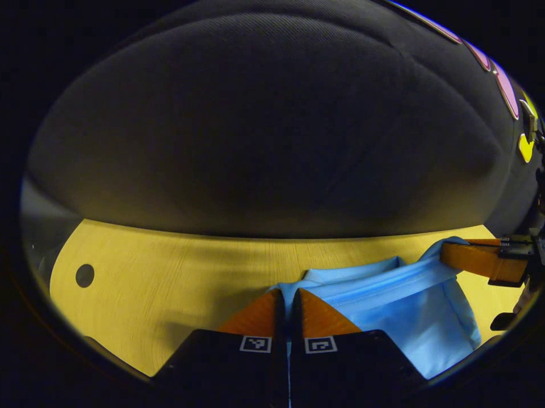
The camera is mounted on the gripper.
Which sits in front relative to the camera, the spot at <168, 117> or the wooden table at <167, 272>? The spot at <168, 117>.
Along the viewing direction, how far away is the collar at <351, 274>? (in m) 0.183m.
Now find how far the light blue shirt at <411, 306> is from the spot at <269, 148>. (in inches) 9.0in.
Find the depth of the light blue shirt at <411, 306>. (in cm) 12.6cm.
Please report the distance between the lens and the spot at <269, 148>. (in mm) 115mm.
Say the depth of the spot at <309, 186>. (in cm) 14.7cm.
